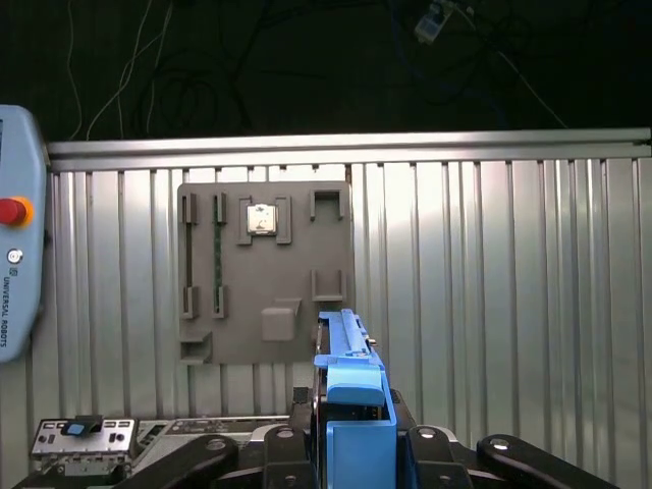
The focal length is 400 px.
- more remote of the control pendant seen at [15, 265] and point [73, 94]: Point [73, 94].
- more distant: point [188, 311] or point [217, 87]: Point [217, 87].
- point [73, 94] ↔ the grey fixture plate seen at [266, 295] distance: 124.6 centimetres.
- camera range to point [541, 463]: 10.1 centimetres.
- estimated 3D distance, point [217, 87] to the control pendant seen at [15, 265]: 100.0 centimetres.
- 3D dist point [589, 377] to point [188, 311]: 48.5 centimetres.
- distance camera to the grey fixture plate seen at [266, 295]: 47.9 centimetres.
